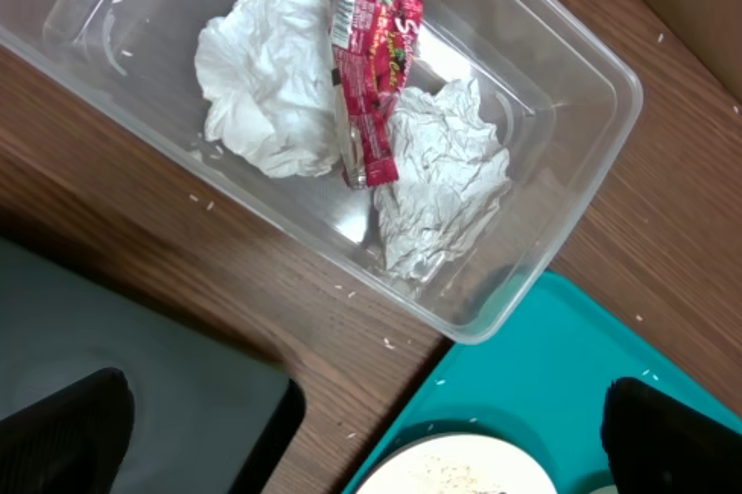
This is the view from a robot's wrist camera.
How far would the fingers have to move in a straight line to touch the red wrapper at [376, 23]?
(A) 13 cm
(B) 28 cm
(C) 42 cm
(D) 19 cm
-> B
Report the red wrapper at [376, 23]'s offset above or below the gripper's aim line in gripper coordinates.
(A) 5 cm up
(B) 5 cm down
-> A
